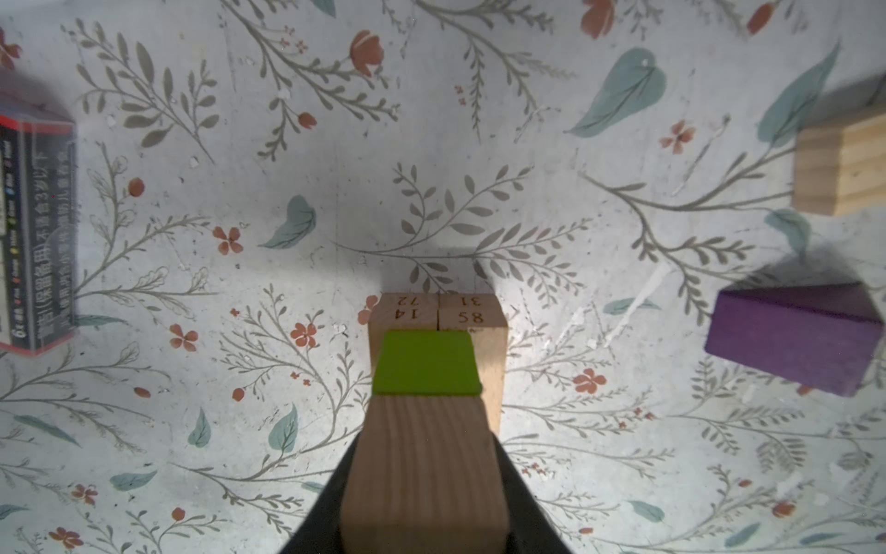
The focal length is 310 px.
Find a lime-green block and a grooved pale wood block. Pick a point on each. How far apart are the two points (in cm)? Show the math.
Lime-green block: at (427, 361), depth: about 9.0 cm
Grooved pale wood block: at (421, 441), depth: about 6.6 cm
Offset in the image plane: about 1.0 cm
Depth offset = 9.0 - 6.6 = 2.4 cm
Total distance = sqrt(offset in the image plane^2 + depth offset^2) = sqrt(1.0^2 + 2.4^2) = 2.6 cm
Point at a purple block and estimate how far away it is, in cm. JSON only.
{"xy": [790, 336], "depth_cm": 12.0}
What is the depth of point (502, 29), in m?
0.104
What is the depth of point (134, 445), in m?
0.170
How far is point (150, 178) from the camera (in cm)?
12.3
